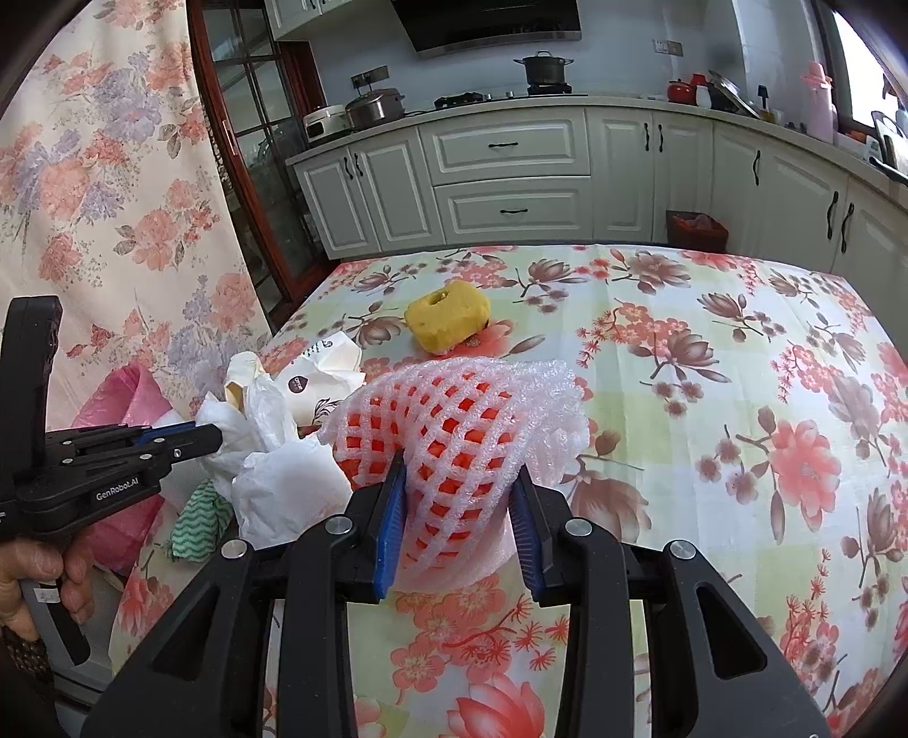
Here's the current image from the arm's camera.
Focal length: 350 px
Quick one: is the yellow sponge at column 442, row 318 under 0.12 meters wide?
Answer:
yes
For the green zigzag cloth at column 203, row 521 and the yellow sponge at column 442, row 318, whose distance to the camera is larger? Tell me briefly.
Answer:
The yellow sponge lies farther out.
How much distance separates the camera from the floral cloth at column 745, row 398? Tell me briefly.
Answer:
0.195 meters.
